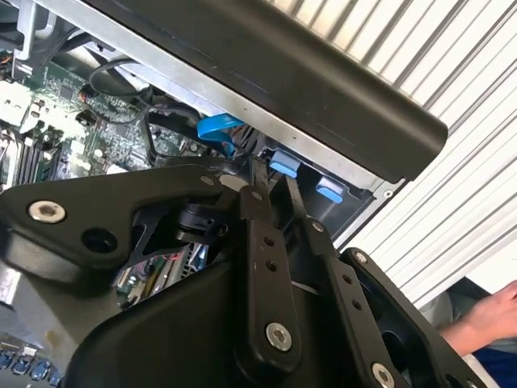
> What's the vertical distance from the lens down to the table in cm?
approximately 31.9 cm
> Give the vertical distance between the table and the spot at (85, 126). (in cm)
approximately 1.7 cm
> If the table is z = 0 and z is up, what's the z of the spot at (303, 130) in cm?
approximately 16.7 cm
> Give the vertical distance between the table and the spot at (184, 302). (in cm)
approximately 27.3 cm
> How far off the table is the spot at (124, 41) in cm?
approximately 16.7 cm
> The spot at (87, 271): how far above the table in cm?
approximately 27.6 cm
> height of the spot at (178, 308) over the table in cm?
approximately 27.5 cm
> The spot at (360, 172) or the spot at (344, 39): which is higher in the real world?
the spot at (360, 172)
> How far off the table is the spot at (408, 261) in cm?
approximately 0.0 cm
